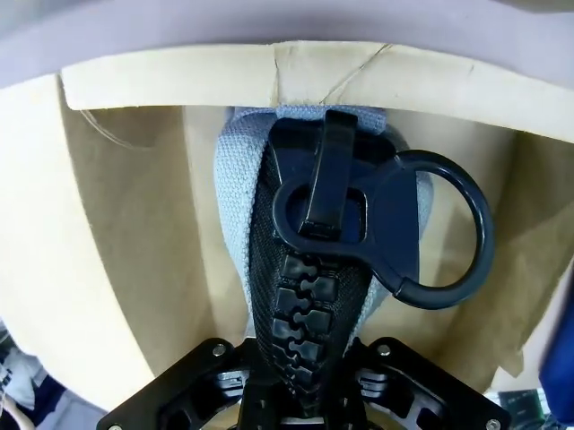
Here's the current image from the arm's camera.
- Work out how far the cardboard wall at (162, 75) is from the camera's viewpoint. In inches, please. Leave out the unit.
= 3.0
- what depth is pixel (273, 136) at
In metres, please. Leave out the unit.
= 0.087
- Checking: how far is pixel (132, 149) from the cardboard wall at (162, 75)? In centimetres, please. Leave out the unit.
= 6.3
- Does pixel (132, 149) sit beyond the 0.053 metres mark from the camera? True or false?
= True.
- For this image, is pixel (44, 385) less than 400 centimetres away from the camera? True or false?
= True.
